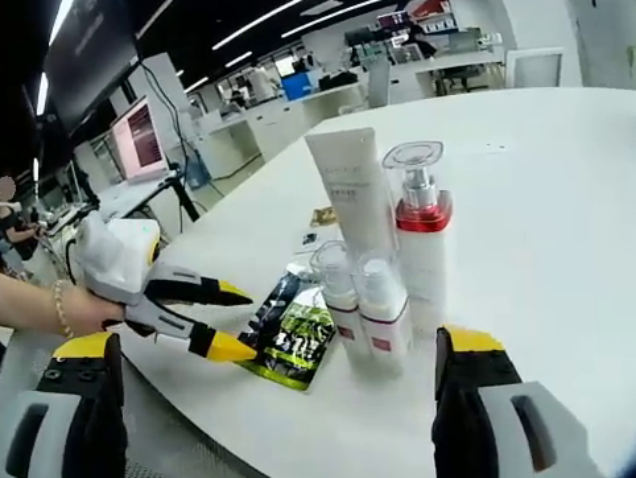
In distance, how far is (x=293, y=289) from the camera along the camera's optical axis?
35.1cm

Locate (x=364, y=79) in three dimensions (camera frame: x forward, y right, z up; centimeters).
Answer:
(229.5, 48.6, 146.4)

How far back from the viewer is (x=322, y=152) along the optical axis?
200mm

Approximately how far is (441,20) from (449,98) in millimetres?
5408

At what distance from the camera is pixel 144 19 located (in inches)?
92.45

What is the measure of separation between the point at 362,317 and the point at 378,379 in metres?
0.080

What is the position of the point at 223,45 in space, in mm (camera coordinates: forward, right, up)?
(4331, -1754, 3822)

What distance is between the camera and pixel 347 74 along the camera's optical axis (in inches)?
91.83

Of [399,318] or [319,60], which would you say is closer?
[399,318]

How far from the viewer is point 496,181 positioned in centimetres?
38.3

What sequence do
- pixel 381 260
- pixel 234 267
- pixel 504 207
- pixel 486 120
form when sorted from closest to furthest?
pixel 381 260 < pixel 504 207 < pixel 234 267 < pixel 486 120

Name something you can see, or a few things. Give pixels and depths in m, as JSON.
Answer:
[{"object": "red collar", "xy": [422, 215], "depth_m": 0.175}, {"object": "tall white tube", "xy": [350, 192], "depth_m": 0.201}]

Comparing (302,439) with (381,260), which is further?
(302,439)

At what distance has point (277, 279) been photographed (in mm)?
388

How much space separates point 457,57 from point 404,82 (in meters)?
0.992

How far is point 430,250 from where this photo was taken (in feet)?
0.593

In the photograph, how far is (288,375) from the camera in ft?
0.821

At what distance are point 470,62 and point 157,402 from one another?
2.670 metres
